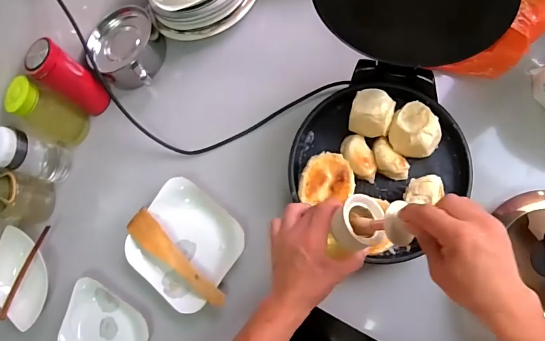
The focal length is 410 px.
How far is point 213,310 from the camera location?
62.4cm

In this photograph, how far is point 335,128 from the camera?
2.118 ft

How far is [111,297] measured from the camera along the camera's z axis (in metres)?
0.654

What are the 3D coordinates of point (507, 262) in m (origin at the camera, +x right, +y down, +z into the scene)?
(0.212, 0.084, 0.318)

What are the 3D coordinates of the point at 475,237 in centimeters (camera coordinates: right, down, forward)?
(18.0, 6.0, 32.6)

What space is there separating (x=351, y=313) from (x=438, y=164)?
760 mm

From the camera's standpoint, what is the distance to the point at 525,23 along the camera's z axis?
529 millimetres

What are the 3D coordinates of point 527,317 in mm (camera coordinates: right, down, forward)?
(227, 135, 297)

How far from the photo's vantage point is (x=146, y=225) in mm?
650

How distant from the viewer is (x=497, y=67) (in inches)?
24.96

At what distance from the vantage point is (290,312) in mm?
454

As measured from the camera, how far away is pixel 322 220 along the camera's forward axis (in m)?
0.477

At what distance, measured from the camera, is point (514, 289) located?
31.2cm

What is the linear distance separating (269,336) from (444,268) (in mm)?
211

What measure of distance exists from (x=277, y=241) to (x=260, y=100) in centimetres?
36.7
